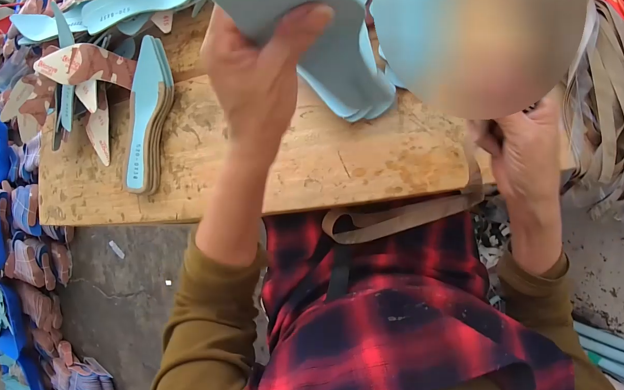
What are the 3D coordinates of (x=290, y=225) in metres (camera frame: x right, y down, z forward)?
(-0.034, 0.049, 0.503)

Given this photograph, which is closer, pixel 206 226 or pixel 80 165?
pixel 206 226

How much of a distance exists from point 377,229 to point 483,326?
0.292m

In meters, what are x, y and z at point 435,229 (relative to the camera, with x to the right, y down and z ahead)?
(0.194, 0.058, 0.477)

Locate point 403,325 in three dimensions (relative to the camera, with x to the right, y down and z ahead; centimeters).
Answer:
(6.8, 10.1, 22.3)

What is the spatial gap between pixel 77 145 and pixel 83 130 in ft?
0.113

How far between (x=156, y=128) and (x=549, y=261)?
1.850ft

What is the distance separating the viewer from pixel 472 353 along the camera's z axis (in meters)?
0.179

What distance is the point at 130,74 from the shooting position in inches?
18.17

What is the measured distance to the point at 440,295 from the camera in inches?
10.78

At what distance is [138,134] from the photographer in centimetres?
46.8

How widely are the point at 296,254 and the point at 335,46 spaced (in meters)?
0.348

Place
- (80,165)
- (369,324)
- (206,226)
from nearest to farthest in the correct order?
1. (369,324)
2. (206,226)
3. (80,165)

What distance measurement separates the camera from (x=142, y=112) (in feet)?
1.524

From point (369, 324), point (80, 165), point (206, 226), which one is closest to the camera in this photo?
point (369, 324)

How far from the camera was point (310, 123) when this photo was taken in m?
0.439

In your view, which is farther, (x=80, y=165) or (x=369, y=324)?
(x=80, y=165)

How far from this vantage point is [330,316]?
268mm

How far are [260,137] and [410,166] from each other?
265 mm

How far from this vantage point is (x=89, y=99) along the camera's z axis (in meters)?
0.428

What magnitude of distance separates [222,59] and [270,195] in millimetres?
286

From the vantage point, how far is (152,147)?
46.9cm
